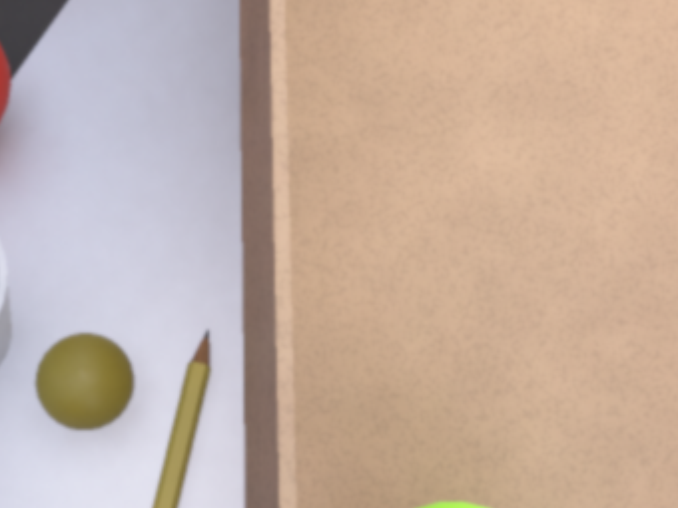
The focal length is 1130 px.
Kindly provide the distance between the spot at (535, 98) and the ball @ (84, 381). ~24.9 cm
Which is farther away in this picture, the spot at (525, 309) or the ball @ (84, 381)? the spot at (525, 309)
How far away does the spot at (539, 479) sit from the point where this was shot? ~48.3 cm
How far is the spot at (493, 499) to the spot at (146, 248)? ~18.4 cm
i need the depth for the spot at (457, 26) ~54.3 cm
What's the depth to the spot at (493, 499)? ~47.8 cm
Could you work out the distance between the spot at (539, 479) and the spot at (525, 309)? ~7.4 cm
